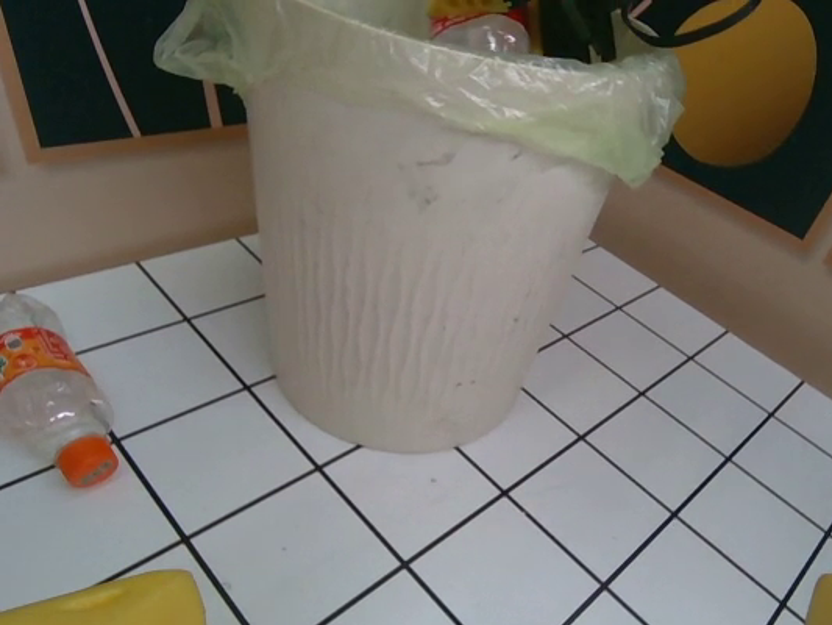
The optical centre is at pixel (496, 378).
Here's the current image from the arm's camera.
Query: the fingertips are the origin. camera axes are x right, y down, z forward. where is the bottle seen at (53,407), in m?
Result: (-0.284, -0.016, 0.296)
